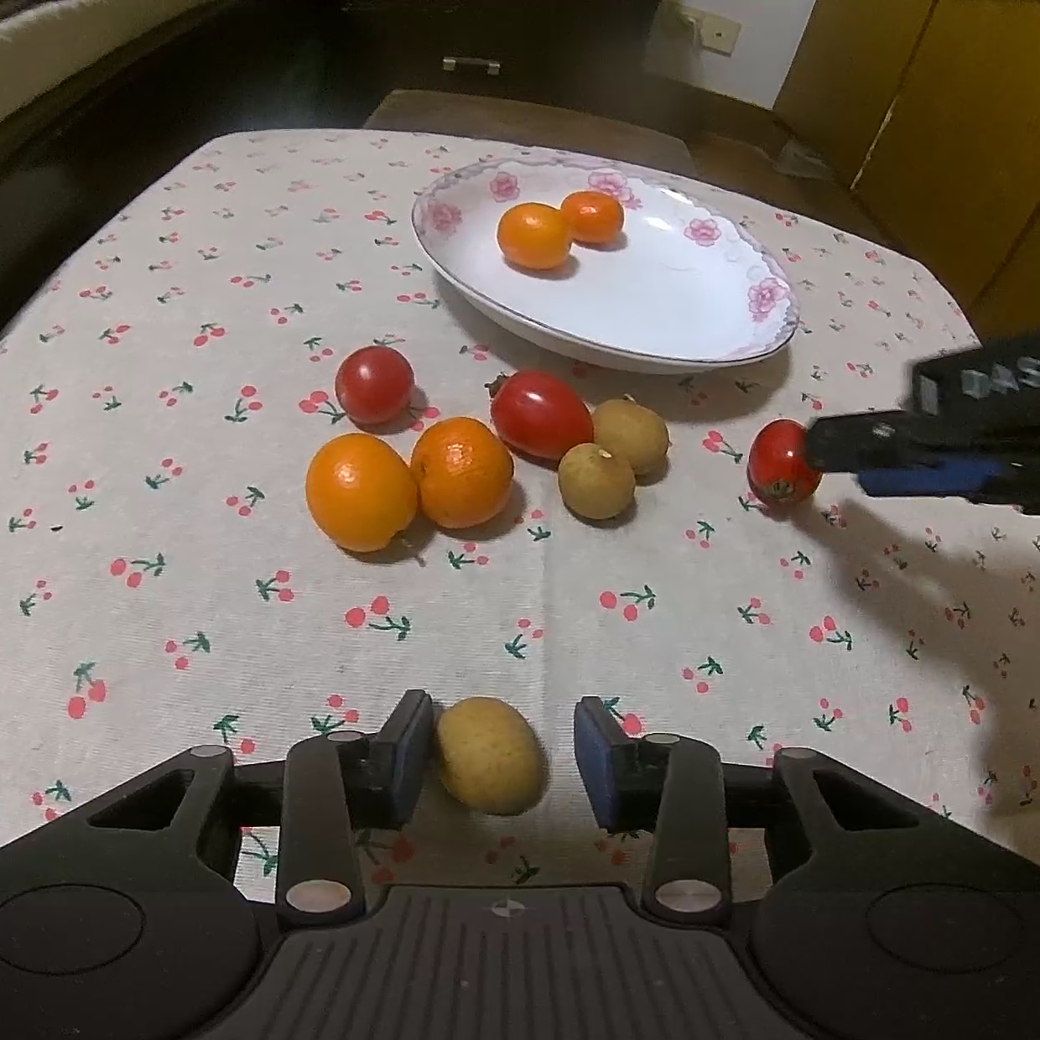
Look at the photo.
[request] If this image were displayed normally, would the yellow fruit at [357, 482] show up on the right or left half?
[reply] left
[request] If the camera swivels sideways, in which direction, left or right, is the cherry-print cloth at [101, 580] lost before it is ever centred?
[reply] right
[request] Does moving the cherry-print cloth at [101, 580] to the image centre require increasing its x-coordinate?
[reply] yes
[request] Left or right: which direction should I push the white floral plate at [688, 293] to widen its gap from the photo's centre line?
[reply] right
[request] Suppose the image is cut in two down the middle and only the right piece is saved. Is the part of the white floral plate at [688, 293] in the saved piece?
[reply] yes
